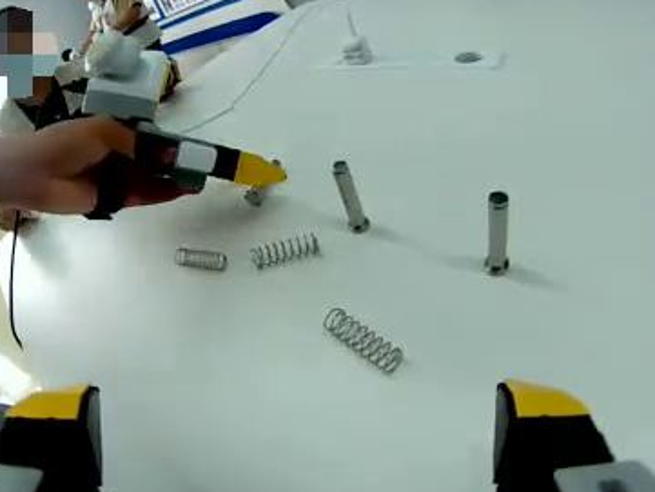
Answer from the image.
proximity winner the spot at pixel (245, 111) vs the spot at pixel (472, 118): spot at pixel (472, 118)
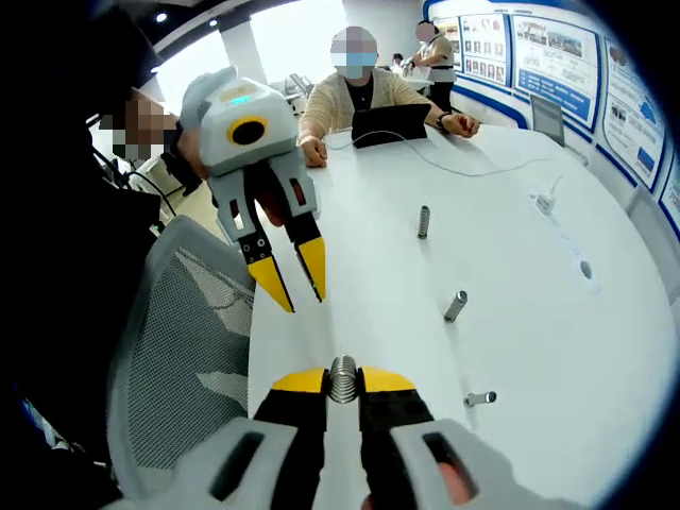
proximity winner the spot at pixel (444, 197) vs the spot at pixel (214, 295): spot at pixel (214, 295)
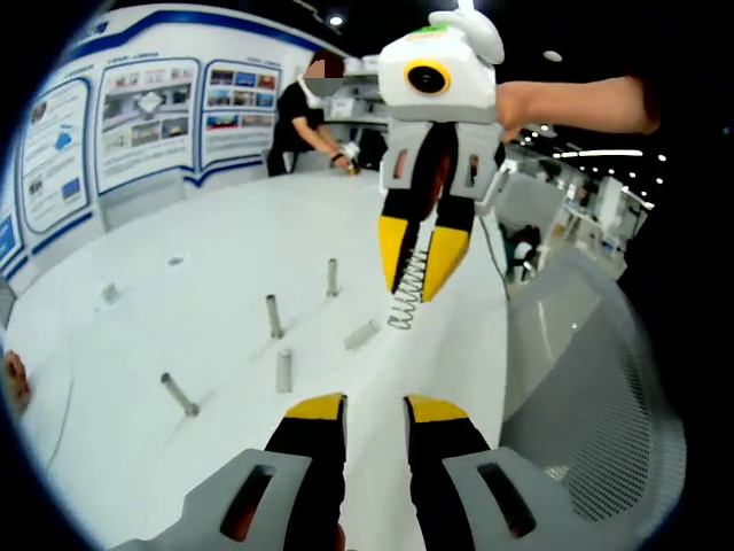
proximity winner the spot at pixel (210, 310) vs the spot at pixel (202, 387): spot at pixel (202, 387)
